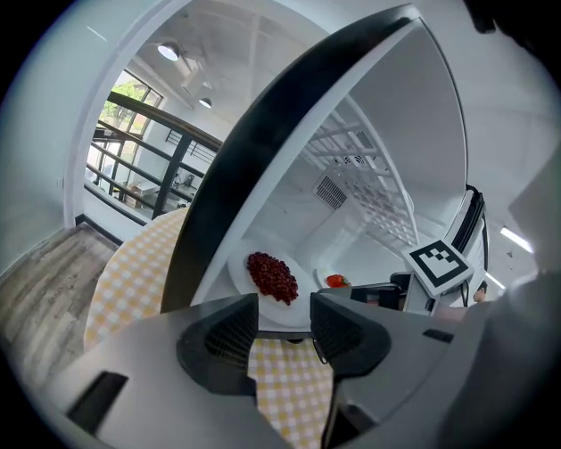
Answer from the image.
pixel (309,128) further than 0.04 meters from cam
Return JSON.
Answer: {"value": true}
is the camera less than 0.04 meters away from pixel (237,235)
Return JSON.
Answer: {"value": false}
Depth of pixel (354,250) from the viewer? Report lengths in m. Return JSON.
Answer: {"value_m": 0.376}
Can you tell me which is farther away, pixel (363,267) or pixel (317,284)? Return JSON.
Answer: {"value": "pixel (363,267)"}
